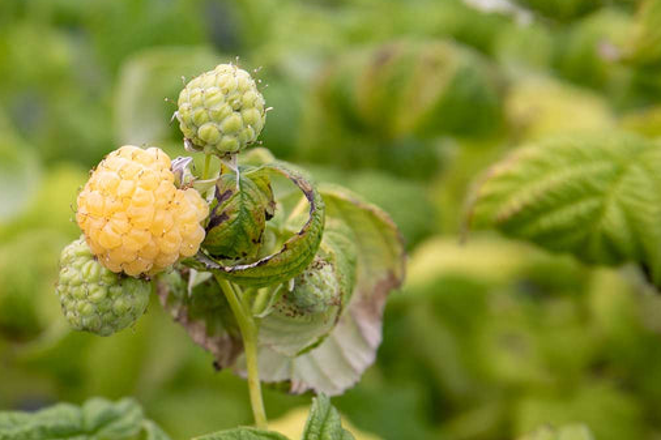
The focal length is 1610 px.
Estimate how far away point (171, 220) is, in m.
0.235
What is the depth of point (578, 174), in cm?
32.1
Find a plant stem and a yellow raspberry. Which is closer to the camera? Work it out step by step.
Plant stem: at (247, 347), depth ~ 26.4 cm
Yellow raspberry: at (139, 213), depth ~ 23.3 cm
Compare the depths: 23.3 < 26.4
Closer: yellow raspberry
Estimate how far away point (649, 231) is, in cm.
30.9
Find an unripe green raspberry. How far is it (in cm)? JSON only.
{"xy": [98, 293], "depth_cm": 24.0}
